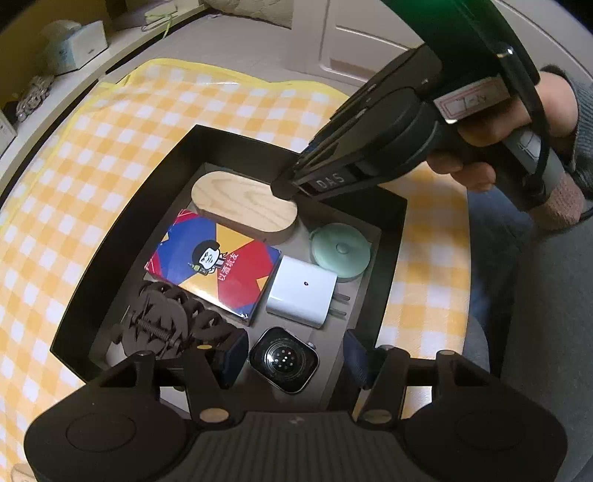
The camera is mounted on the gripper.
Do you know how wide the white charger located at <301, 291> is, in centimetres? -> It's about 4.2 centimetres across.
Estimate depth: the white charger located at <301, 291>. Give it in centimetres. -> 19.3 centimetres, roughly.
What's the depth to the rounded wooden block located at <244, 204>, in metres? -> It's 0.216 metres away.
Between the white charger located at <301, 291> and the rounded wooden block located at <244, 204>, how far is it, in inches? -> Estimated: 3.3 inches.
